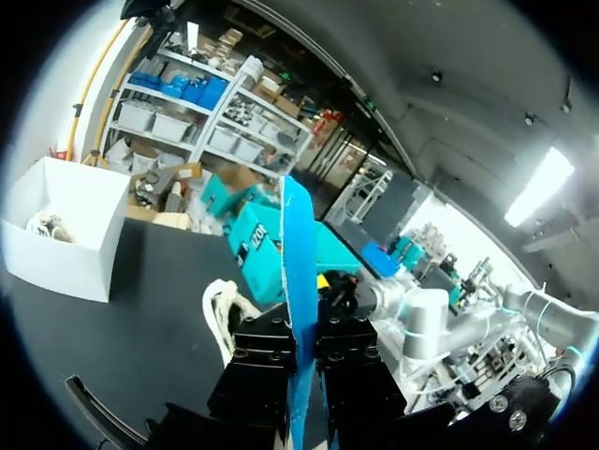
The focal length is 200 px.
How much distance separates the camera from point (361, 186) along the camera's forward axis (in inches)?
158.75

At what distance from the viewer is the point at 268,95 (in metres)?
1.47

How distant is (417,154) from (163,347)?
4715 mm

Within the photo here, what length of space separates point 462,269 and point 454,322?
391.3 cm

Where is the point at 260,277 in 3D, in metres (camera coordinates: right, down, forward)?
(-0.115, 0.124, 0.504)

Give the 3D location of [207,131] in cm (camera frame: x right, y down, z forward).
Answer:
(-80.9, -81.8, 136.2)

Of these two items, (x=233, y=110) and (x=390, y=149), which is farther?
(x=390, y=149)

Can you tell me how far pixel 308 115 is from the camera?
2278mm

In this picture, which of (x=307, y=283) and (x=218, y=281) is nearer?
(x=307, y=283)

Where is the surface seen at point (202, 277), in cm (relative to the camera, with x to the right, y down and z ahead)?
(-27.3, 12.9, 47.1)

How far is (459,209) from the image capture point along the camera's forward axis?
131.02 inches

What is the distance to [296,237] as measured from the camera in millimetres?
76

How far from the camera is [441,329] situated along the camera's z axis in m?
0.32

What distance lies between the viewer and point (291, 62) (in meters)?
1.79

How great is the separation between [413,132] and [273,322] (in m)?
4.25

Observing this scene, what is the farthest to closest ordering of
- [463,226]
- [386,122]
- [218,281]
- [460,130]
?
1. [463,226]
2. [386,122]
3. [460,130]
4. [218,281]

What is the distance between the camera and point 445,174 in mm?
3599

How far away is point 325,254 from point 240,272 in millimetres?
380

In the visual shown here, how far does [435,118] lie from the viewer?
2.34m

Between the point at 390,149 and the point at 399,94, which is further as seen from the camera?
the point at 390,149

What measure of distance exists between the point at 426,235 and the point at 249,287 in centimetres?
416.5

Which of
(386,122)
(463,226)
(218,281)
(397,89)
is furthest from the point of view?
(463,226)

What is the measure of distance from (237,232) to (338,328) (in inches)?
23.17
